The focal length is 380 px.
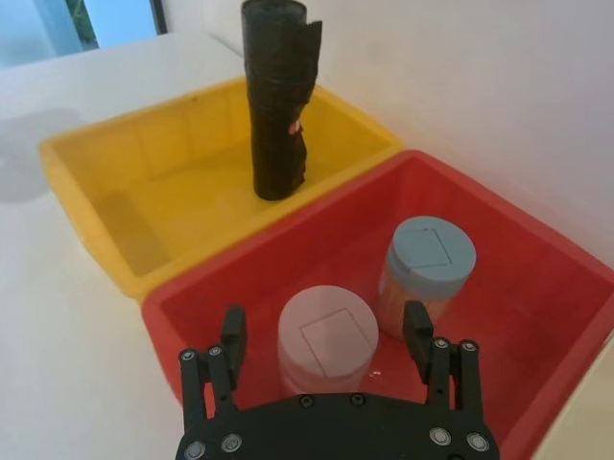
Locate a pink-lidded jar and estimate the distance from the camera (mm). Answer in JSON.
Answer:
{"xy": [327, 338], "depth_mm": 185}

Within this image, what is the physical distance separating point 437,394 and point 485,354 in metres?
0.167

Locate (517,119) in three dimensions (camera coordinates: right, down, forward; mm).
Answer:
(170, -90, 304)

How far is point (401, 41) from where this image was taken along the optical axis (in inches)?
14.12

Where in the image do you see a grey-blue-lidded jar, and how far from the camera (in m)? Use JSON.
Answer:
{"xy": [428, 255], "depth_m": 0.222}

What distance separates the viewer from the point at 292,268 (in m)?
0.280

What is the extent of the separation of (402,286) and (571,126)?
0.183m

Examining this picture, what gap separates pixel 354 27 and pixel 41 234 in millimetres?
359

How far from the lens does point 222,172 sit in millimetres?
384

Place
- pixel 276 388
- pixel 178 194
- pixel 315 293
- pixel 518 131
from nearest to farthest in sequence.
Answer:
pixel 315 293, pixel 276 388, pixel 518 131, pixel 178 194

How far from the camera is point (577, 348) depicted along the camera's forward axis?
206 mm

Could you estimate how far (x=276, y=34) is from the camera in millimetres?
241

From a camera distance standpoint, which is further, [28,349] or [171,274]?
[28,349]

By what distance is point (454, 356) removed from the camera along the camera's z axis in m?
0.145

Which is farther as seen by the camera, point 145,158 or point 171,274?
point 145,158

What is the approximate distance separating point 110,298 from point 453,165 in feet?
1.060

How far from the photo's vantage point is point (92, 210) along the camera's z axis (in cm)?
25.0

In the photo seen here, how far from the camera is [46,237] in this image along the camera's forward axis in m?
0.322

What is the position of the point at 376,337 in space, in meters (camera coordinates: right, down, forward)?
(0.034, 0.054, 0.188)
